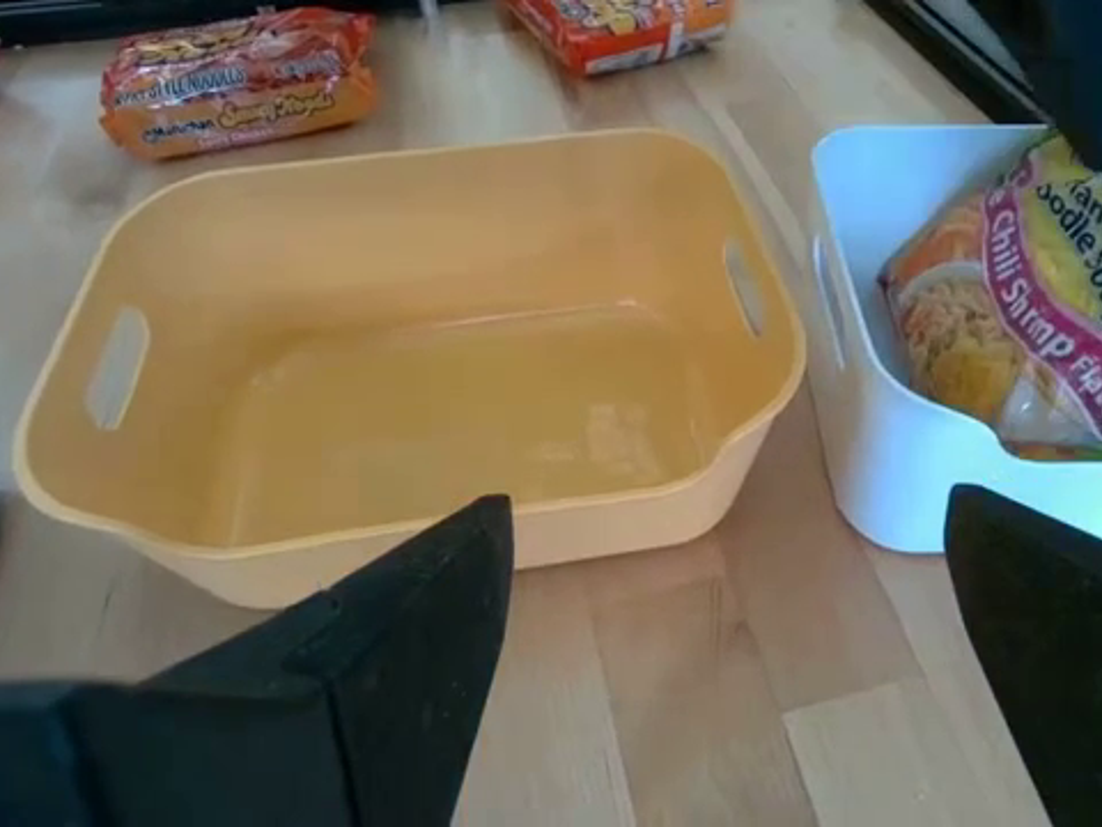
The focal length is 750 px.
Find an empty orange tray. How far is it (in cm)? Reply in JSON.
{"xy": [425, 393], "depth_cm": 29.5}
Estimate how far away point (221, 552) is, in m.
0.19
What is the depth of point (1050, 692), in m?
0.08
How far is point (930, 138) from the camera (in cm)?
27.3
